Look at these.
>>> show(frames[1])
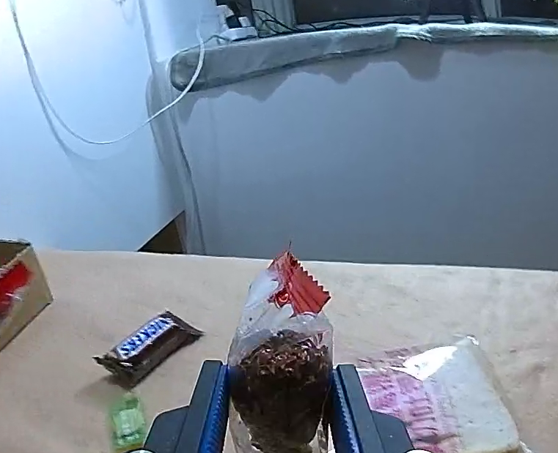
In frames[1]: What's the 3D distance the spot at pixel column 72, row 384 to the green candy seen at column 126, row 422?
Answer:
Around 7.0 centimetres.
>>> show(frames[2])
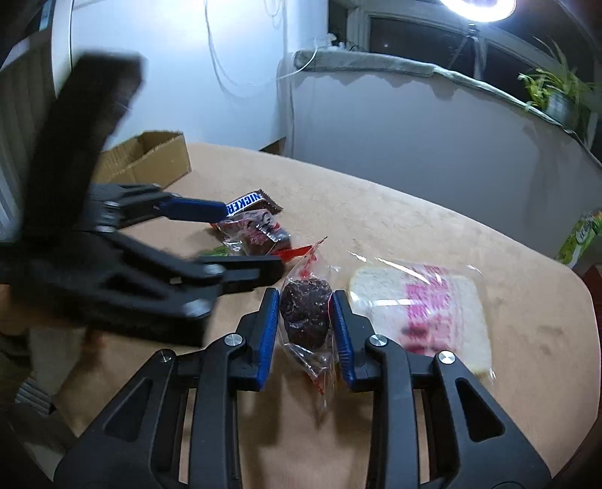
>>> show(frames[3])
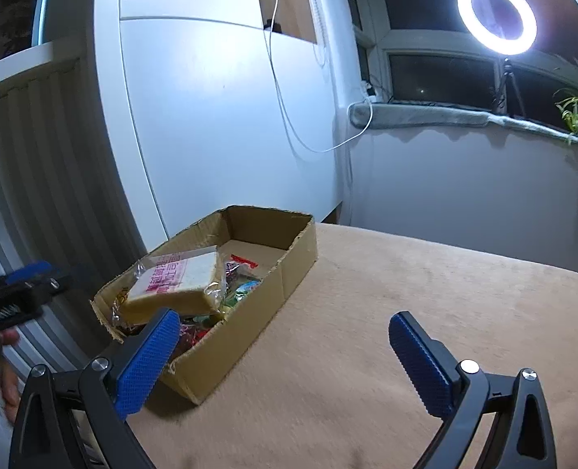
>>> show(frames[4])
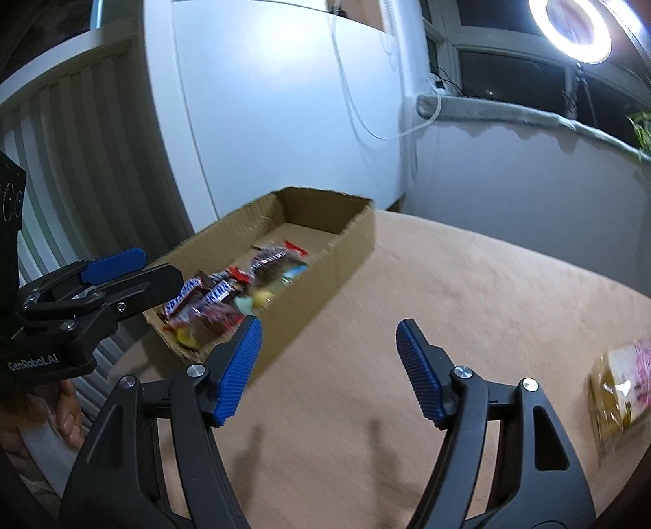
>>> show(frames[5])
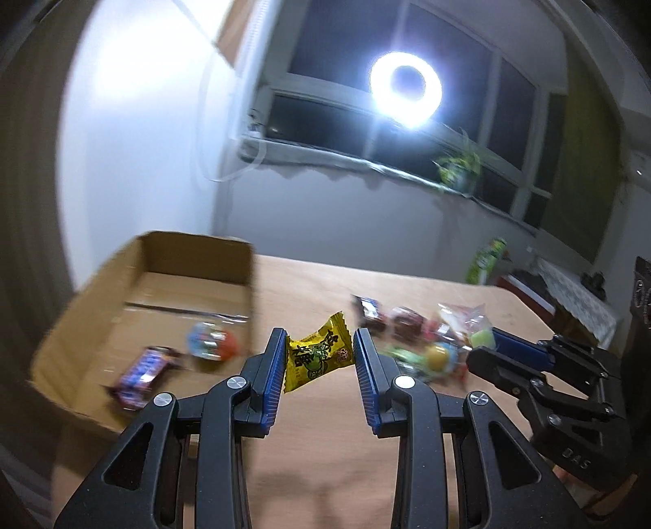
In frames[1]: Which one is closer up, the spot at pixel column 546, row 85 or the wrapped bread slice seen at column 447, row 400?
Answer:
That's the wrapped bread slice seen at column 447, row 400.
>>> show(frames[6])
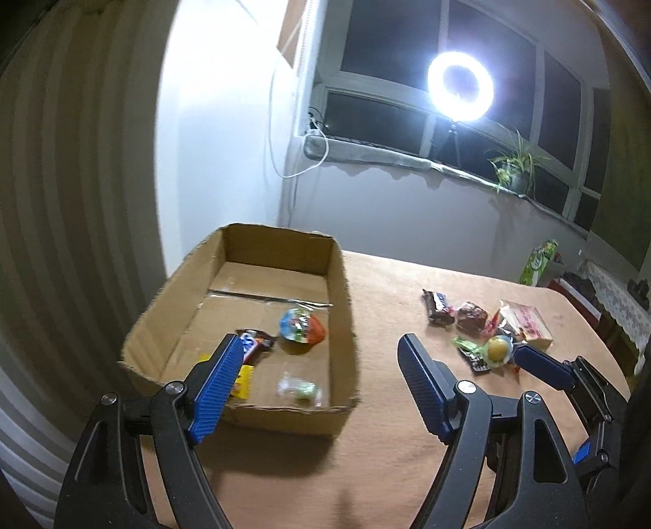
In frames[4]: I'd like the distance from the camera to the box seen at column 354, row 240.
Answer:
It's 25.7 centimetres away.
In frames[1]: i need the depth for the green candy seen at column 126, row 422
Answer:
It's 25.7 centimetres away.
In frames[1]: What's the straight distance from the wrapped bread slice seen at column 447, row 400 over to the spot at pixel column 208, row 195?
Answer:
approx 76.7 centimetres
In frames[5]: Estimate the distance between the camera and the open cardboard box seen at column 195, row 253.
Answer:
It's about 30.7 centimetres away.
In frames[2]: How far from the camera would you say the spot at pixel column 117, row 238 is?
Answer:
It's 8.4 centimetres away.
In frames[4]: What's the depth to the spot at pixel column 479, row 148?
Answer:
Roughly 55.5 centimetres.
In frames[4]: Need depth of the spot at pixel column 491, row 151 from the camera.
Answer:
53.3 centimetres, roughly.
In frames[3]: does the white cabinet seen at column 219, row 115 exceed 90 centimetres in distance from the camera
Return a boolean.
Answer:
False
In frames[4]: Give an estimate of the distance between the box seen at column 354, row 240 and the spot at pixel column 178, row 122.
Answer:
24.3 centimetres
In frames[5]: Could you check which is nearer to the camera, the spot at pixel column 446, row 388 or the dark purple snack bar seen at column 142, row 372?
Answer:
The dark purple snack bar seen at column 142, row 372 is the nearer one.
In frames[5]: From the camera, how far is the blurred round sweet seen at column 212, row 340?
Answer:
Looks like 21.2 centimetres.
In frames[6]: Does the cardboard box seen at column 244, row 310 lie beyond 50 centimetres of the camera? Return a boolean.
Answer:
False
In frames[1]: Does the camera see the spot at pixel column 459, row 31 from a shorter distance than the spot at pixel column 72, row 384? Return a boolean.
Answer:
False
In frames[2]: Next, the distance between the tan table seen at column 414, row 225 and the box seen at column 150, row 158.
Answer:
I'd say 33.6 centimetres.
